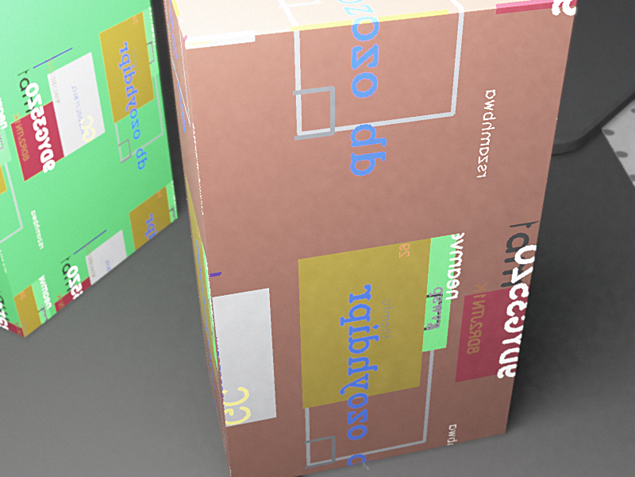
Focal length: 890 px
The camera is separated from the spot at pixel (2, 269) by 13in.
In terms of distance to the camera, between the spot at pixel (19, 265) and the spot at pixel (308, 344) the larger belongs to the spot at pixel (19, 265).
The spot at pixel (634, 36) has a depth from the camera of 22in.
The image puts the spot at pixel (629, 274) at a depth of 15in.
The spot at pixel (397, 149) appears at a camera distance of 9in.
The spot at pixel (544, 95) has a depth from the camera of 9in.
